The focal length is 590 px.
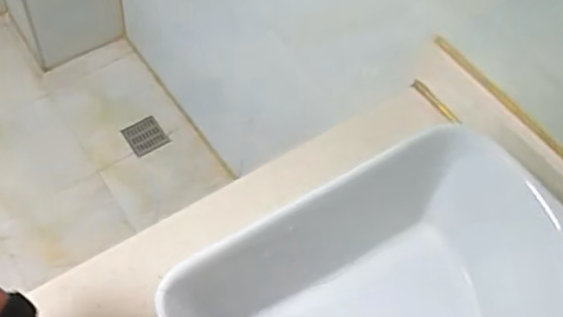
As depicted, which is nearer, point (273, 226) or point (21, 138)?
point (273, 226)

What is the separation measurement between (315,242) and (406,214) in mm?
97

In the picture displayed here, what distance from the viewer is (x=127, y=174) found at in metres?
1.52

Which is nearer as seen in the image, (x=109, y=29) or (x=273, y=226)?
(x=273, y=226)

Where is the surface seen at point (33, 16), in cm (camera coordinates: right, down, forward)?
(-71.4, -41.2, 160.0)

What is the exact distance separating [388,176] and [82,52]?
1.33m

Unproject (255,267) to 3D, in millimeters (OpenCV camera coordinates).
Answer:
(-27, 102, 555)

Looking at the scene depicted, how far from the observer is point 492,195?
60.2cm

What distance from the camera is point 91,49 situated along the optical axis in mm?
1684

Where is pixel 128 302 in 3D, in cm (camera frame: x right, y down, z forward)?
(-16.5, 15.6, 60.8)

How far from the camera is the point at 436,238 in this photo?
617 millimetres

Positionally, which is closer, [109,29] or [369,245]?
[369,245]

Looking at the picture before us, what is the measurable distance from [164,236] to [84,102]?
108.9 centimetres

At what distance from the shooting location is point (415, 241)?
24.53 inches

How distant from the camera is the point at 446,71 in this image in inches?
31.77

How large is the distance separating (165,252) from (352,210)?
205 millimetres

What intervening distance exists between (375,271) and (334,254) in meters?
0.05

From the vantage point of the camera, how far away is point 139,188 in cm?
149.8

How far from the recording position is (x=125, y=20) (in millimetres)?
1625

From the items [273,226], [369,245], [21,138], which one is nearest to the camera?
[273,226]

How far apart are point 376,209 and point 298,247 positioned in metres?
0.09

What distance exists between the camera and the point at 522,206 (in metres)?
0.59

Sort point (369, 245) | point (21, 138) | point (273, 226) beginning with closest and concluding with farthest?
1. point (273, 226)
2. point (369, 245)
3. point (21, 138)
